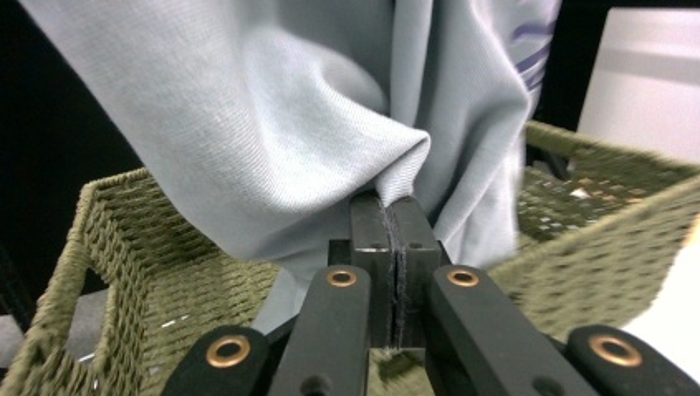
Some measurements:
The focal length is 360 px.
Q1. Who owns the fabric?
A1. Can't tell from the photo.

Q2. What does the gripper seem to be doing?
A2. It seems to be putting a piece of fabric into a basket or taking it out.

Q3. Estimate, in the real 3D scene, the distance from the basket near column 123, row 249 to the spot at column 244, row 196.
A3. 0.29 m.

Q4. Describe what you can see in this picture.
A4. A dark two-fingered gripper is pinching a light grey-blue piece of fabric. Below and around the fabric is a greenish woven basket. The background is mostly dark on the left, with a pale surface on the right.

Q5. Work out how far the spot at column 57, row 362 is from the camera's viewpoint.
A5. 0.18 m.

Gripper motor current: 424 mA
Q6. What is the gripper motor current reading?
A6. The gripper motor current is 424 mA.

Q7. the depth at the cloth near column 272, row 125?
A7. 0.09 m.

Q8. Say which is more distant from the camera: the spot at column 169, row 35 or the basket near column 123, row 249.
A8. The basket near column 123, row 249.

